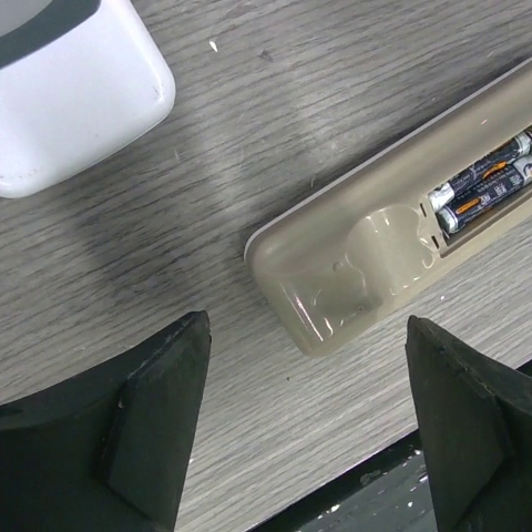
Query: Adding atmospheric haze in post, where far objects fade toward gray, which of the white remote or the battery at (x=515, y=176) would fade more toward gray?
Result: the battery
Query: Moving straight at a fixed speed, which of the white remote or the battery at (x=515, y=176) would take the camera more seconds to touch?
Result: the battery
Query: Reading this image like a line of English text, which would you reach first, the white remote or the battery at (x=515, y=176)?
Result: the white remote
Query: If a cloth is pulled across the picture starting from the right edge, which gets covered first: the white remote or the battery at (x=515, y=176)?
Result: the battery
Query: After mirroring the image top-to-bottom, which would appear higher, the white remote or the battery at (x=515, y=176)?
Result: the battery
